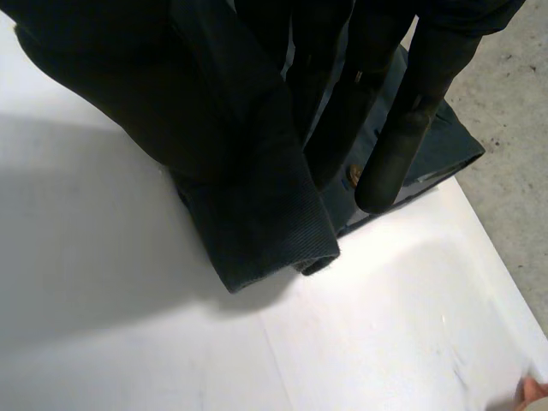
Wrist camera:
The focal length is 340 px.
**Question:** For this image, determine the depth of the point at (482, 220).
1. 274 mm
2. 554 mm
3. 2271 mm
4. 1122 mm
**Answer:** 2

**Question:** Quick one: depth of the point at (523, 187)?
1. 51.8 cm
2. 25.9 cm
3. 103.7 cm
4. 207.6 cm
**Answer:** 1

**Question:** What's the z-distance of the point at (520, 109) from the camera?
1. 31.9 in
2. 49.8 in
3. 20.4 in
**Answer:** 3

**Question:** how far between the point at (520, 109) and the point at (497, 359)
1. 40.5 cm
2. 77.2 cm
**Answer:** 1

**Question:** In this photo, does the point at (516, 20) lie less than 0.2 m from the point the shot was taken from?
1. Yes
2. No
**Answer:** 2

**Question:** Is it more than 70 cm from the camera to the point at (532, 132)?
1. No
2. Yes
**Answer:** 1

